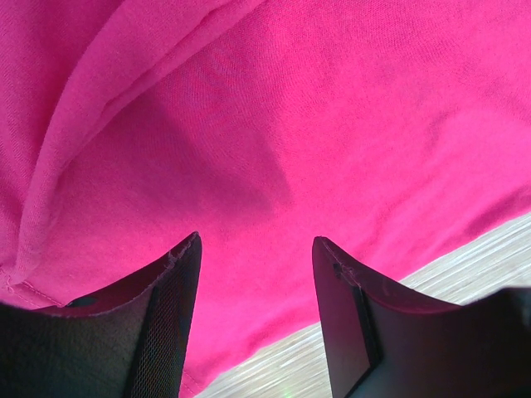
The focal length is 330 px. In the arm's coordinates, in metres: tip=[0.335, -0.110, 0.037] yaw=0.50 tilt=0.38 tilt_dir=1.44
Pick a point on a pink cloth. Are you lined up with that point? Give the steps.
Pink cloth: at (271, 124)
Where the gripper would land: (248, 211)
Offset right in the picture ≈ 0.012 m
Offset up in the picture ≈ 0.046 m
Picture right, in the arm's axes = (cos(yaw), sin(yaw)) = (cos(0.50), sin(0.50)) = (0.878, 0.479)
Picture up, in the arm's axes = (-sin(yaw), cos(yaw)) = (-0.479, 0.878)
Move = offset right * picture right + offset up * picture up = 0.012 * (0.878, 0.479) + 0.046 * (-0.479, 0.878) = (-0.011, 0.046) m
New position = tip + move = (0.335, -0.110) + (-0.011, 0.046) = (0.324, -0.064) m
Length of the move = sqrt((-0.011)^2 + 0.046^2) = 0.047 m
Lined up (within 0.02 m)? 0.047 >= 0.02, so no
